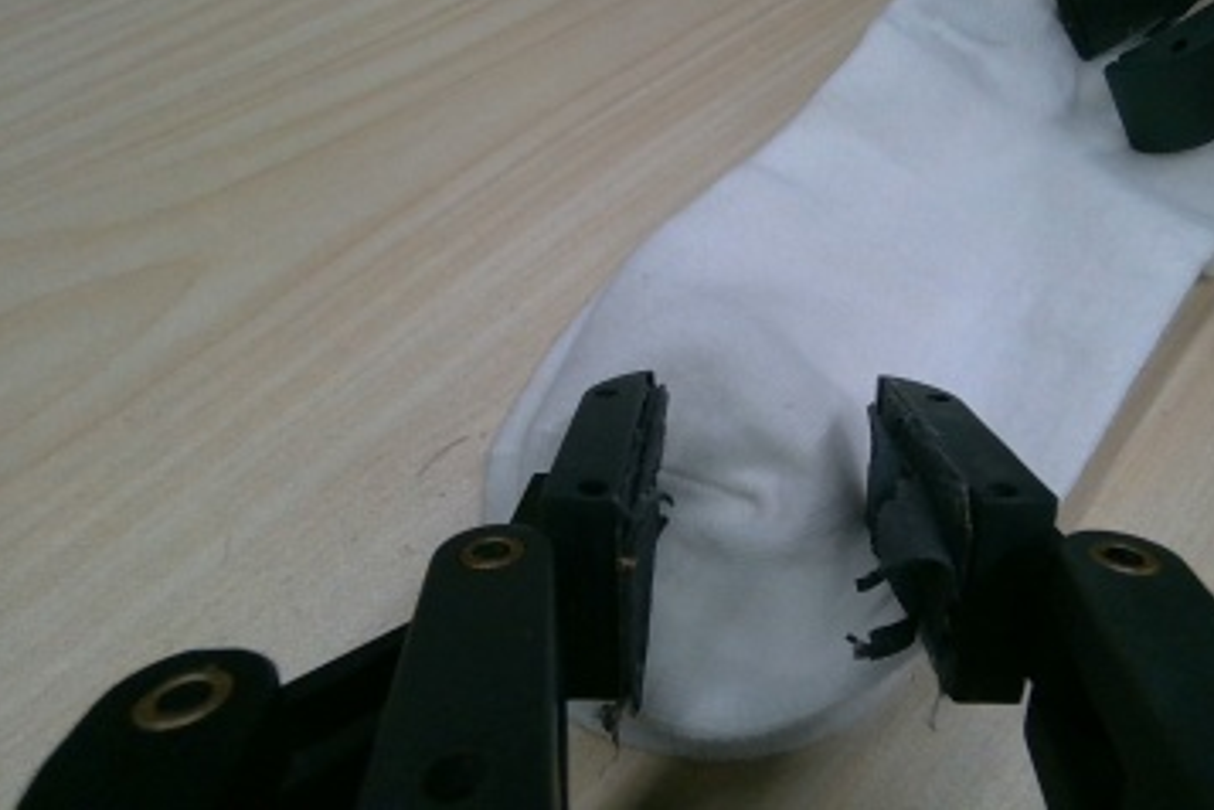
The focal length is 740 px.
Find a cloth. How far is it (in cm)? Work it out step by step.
Position in the image: (933, 284)
Edge pixels: (722, 180), (1064, 496)
Size in the image = √((1064 − 722)² + (496 − 180)²) = 466 px
Real size ≈ 7.5 cm
Depth = focal length × real size ÷ size in the image = 740 × 7.5 ÷ 466 = 11.9 cm
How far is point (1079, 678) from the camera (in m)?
0.065
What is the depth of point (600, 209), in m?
0.143
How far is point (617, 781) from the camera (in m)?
0.090
